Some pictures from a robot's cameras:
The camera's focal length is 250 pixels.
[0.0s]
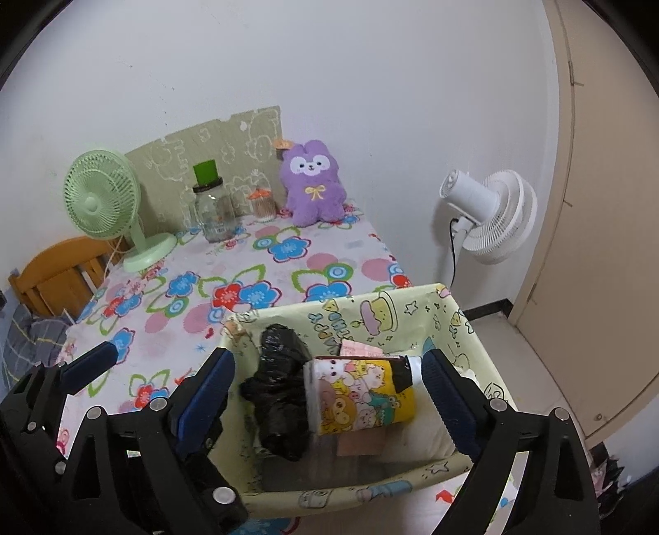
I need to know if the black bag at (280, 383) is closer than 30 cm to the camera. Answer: yes
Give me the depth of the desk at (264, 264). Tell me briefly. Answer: It's roughly 44.8 cm from the lens.
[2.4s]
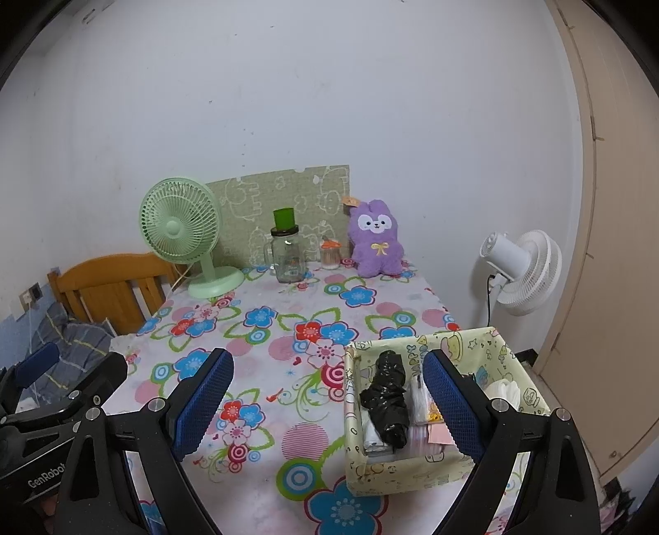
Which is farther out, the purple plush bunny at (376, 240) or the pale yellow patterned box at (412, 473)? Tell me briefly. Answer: The purple plush bunny is the farther one.
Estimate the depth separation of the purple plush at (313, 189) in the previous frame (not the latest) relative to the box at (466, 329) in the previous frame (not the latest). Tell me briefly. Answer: That's about 35.4 cm.
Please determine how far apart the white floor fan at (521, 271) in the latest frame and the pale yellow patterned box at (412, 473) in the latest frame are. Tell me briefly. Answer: About 71.4 cm apart.
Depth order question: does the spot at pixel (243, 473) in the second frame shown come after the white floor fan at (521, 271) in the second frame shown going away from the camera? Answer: no
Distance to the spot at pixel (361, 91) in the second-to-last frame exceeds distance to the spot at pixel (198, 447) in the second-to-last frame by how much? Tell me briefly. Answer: I'd say 44.1 cm.
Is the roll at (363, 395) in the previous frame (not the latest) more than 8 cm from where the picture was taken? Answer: yes
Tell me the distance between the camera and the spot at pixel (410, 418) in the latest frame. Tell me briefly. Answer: Estimated at 22.9 cm.
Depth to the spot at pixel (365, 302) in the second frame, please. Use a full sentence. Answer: The camera is 53.9 cm from the spot at pixel (365, 302) in the second frame.
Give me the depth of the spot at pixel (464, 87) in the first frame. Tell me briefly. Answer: Somewhere near 50.2 cm.
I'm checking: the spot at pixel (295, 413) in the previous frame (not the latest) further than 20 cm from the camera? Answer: no
